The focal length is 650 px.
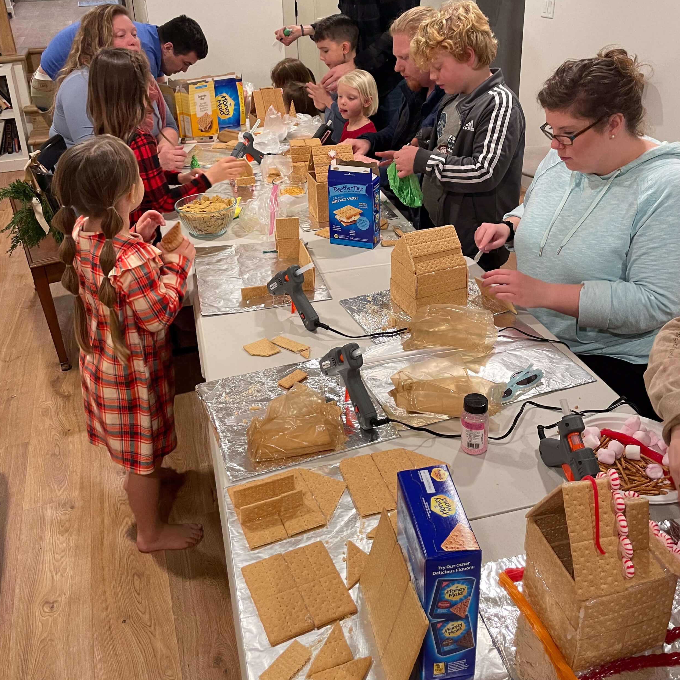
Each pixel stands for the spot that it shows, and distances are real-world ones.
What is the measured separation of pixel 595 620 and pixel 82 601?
5.47 feet

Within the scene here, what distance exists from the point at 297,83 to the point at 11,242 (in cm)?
202

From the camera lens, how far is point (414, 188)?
109 inches

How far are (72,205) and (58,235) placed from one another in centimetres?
132

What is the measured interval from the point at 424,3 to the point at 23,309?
4041 mm

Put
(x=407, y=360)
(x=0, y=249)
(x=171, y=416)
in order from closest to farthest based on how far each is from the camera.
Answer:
1. (x=407, y=360)
2. (x=171, y=416)
3. (x=0, y=249)

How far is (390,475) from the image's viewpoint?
50.7 inches

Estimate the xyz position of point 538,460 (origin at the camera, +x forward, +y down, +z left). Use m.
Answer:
(1.34, 0.25, -0.41)

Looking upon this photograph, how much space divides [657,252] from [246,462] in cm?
112

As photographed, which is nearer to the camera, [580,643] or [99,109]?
[580,643]

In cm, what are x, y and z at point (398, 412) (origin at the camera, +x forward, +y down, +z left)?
(147, 16, -13)

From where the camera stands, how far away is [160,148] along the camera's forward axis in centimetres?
303

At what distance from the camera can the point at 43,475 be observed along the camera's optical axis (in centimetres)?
250

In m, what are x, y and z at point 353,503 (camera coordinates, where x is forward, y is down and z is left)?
(1.25, 0.31, -0.03)

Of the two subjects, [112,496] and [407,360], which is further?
[112,496]

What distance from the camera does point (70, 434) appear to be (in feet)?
8.92

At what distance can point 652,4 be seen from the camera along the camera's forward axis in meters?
3.29

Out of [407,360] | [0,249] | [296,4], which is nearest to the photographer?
[407,360]

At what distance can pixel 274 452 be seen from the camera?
4.44 feet

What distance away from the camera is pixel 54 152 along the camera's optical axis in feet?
9.37

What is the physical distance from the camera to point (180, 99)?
146 inches

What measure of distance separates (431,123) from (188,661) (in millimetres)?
2262

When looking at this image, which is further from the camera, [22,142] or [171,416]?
[22,142]
